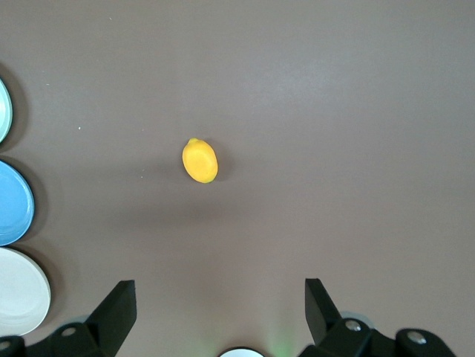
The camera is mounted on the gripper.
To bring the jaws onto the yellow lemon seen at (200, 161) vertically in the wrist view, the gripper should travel 4.9 cm up.
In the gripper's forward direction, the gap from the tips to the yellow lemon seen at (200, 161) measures 38.9 cm.
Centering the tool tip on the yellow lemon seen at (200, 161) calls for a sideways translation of 5.8 cm left.
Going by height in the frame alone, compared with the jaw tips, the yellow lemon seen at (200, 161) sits higher.
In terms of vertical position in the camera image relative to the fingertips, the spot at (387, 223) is further up.
